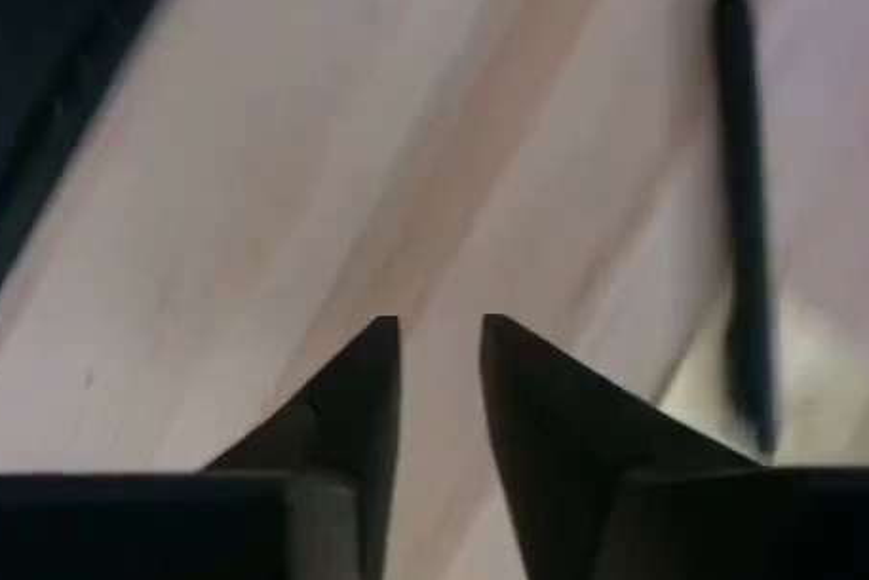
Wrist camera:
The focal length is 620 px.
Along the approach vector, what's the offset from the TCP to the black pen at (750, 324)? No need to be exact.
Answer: 6 cm
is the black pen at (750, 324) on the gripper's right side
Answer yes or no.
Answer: Yes
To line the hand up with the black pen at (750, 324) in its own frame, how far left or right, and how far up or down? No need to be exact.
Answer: 9 cm to the right and 3 cm down
